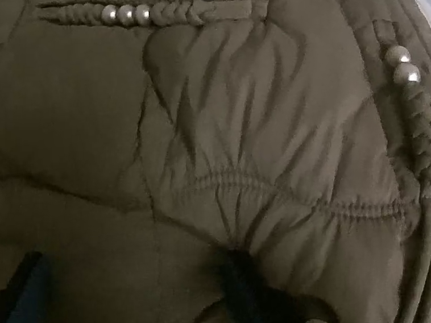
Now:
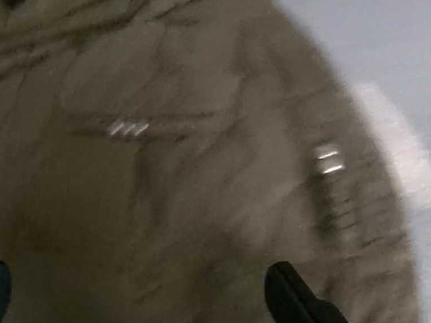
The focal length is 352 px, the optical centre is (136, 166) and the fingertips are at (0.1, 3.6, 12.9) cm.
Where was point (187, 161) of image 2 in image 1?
[217, 62]
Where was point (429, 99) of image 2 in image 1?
out of view
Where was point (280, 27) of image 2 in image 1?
out of view
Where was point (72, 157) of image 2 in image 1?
[51, 53]
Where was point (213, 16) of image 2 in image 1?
out of view
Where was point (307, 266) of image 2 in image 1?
[384, 208]
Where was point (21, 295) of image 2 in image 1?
out of view
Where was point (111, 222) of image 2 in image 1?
[113, 141]
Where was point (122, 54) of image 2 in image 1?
out of view
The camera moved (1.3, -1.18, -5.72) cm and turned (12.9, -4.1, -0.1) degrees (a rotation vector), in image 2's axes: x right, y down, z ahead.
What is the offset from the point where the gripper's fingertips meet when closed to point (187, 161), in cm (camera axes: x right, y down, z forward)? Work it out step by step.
Match in image 1: (217, 62)
Lens distortion: small
Without the rotation = (217, 62) rotated by (-12.9, 4.1, 0.1) degrees = (240, 143)
Disparity in x = 240 - 187 = 53 px
Pixels from centre = 240 - 136 = 104 px
Depth = (focal length * move right - pixels from centre * move ahead) / disparity = (352 * 1.3 - 104 * (-5.72)) / 53 = (457.6 - (-594.88)) / 53 = 1052.48 / 53 = 19.9 cm
Right of the camera = (x - centre x) * depth / focal length = (187 - 136) * 19.9 / 352 = 2.9 cm
Down from the camera = (y - centre y) * depth / focal length = (161 - 166) * 19.9 / 352 = -0.3 cm
From the fingertips = (right, down, depth) - fingertips = (2.9, -0.3, 19.9) - (0.1, 3.6, 12.9) = (2.8, -3.9, 7.0) cm
Would closing now pinch that exact spot? no
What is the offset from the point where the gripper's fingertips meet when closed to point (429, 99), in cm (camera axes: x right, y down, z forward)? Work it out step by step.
Match in image 1: out of view, so can't triangulate
Depth by eye ≈ 17.7 cm
Right of the camera ≈ 20.3 cm
Down from the camera ≈ -4.7 cm
From the fingertips = (right, down, depth) - fingertips = (20.3, -4.7, 17.7) - (0.1, 3.6, 12.9) = (20.2, -8.3, 4.8) cm
Would closing now pinch that exact spot? no
